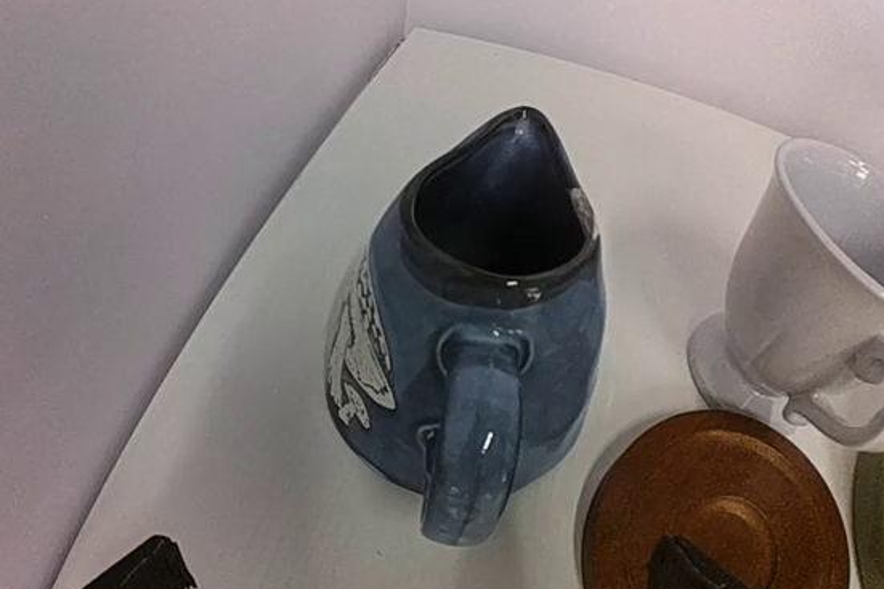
In the camera frame (x right, y down, z forward), what are the coordinates of the dark-blue cup if the origin is placed at the point where the gripper's fingertips meet? Use cm.
Answer: 1.0, -4.5, 2.6
